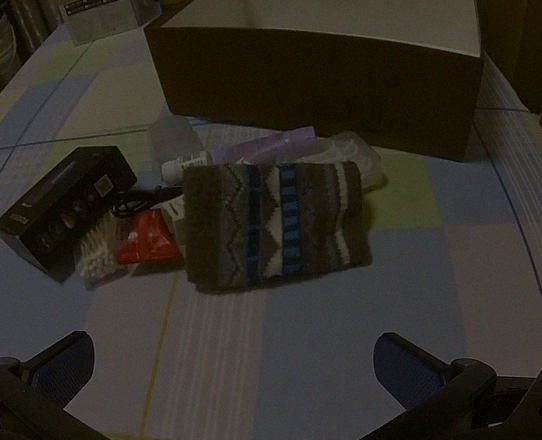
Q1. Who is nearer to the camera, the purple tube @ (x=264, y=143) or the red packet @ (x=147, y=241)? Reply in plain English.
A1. Between the purple tube @ (x=264, y=143) and the red packet @ (x=147, y=241), the one that comes first in depth is the red packet.

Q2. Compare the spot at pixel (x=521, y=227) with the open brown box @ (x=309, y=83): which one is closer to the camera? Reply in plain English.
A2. Comparing the spot at pixel (x=521, y=227) and the open brown box @ (x=309, y=83), the smaller distance from the camera belongs to the spot at pixel (x=521, y=227).

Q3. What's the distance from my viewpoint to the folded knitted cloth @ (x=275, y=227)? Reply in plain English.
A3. The estimated depth of the folded knitted cloth @ (x=275, y=227) from the camera is 325 mm.

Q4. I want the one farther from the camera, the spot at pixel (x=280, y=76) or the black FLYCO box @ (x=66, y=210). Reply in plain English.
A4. As for the spot at pixel (x=280, y=76) and the black FLYCO box @ (x=66, y=210), the farther away is the spot at pixel (x=280, y=76).

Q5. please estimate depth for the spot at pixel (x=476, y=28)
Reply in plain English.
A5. Measured from the camera, the spot at pixel (x=476, y=28) is 368 mm away.

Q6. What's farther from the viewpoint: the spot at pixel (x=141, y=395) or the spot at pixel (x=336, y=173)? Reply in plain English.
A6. Of the spot at pixel (x=141, y=395) and the spot at pixel (x=336, y=173), the more remote from the camera is the spot at pixel (x=336, y=173).

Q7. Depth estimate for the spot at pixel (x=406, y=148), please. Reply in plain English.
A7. The depth of the spot at pixel (x=406, y=148) is 410 mm.

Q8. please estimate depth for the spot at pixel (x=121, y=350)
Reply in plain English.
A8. Measured from the camera, the spot at pixel (x=121, y=350) is 300 mm away.

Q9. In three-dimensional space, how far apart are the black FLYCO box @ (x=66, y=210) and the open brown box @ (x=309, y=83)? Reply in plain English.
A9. The segment joining the black FLYCO box @ (x=66, y=210) and the open brown box @ (x=309, y=83) has a length of 253 mm.

